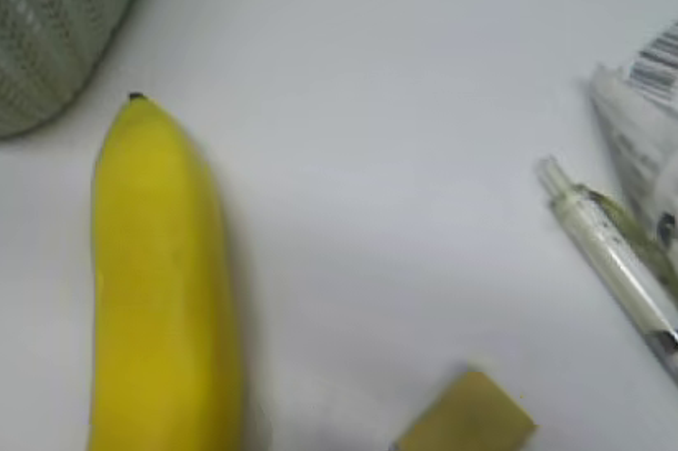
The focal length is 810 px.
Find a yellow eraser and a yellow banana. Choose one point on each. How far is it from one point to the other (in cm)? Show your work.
Yellow eraser: pixel (471, 428), depth ~ 19.9 cm
Yellow banana: pixel (168, 382), depth ~ 18.0 cm
Gap in the image plane ~ 7.2 cm
Depth gap = 19.9 - 18.0 = 1.9 cm
Straight-line distance = sqrt(gap in the image plane**2 + depth gap**2) = sqrt(7.2**2 + 1.9**2) = 7.4 cm
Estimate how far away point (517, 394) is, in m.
0.210
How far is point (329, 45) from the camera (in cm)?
23.5
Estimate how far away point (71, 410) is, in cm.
21.5
